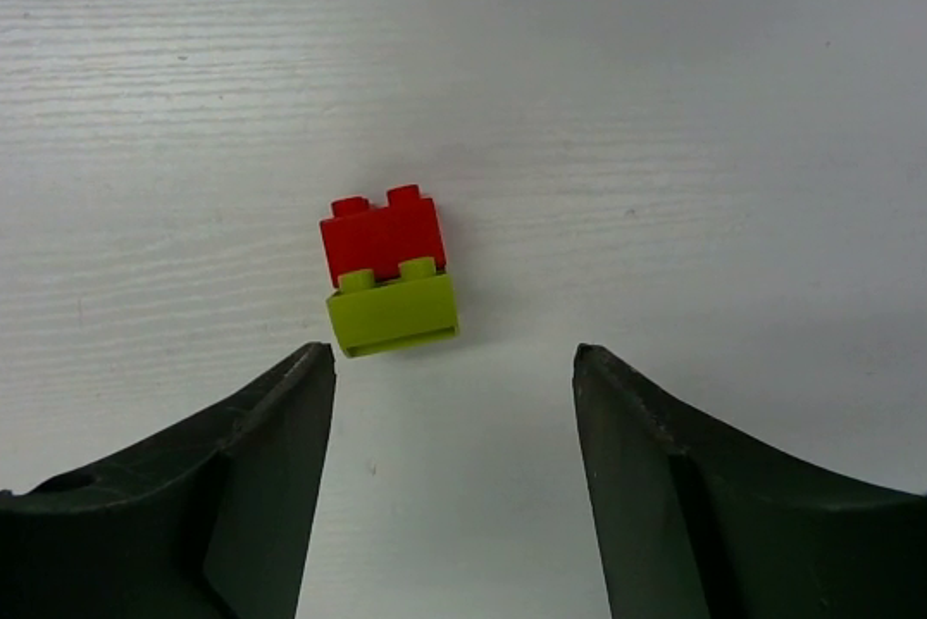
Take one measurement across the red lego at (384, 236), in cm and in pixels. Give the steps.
Physical size ≈ 3.1 cm
Endpoints: (324, 249), (437, 226)
Size in the image = sqrt((437 - 324)^2 + (249 - 226)^2) = 115 px
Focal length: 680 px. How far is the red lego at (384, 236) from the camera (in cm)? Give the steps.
Distance from the camera = focal length * physical size / size in the image = 680 * 3.1 / 115 = 18.3 cm
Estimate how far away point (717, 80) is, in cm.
21.3
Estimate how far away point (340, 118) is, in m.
0.210
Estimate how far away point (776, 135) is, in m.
0.214
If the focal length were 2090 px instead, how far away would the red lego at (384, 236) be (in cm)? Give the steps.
Distance from the camera = focal length * physical size / size in the image = 2090 * 3.1 / 115 = 56.3 cm
